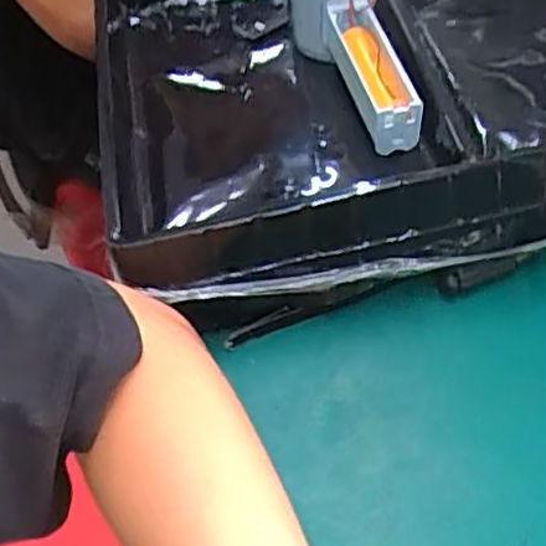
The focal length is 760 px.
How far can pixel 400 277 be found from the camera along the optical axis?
41.1 centimetres

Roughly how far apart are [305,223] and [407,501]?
5.67 inches

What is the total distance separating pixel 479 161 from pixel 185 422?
0.193m

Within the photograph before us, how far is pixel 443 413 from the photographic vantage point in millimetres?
377

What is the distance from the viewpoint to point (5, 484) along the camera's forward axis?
0.934 ft

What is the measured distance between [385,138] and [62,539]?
502 mm

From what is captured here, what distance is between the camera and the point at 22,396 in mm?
286

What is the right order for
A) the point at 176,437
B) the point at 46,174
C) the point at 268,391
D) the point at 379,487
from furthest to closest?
the point at 46,174, the point at 268,391, the point at 379,487, the point at 176,437

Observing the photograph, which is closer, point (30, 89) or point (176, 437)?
point (176, 437)

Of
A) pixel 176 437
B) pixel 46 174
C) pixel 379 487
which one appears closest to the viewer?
pixel 176 437

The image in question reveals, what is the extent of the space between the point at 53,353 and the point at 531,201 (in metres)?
0.249

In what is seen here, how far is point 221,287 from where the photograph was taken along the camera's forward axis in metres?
0.396

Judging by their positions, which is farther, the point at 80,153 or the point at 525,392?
the point at 80,153

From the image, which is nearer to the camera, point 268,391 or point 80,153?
point 268,391

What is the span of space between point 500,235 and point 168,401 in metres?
0.201

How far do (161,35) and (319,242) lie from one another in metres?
0.276

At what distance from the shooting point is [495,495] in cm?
34.5

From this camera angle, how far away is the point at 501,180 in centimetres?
38.4

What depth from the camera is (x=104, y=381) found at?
1.014 ft

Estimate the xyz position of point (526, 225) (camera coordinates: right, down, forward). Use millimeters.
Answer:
(136, -26, 406)

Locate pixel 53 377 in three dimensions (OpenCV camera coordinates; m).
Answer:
(-0.081, 0.040, 0.293)

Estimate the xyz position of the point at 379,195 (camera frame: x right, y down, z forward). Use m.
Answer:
(0.052, -0.037, 0.375)

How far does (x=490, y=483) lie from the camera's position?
0.350 m
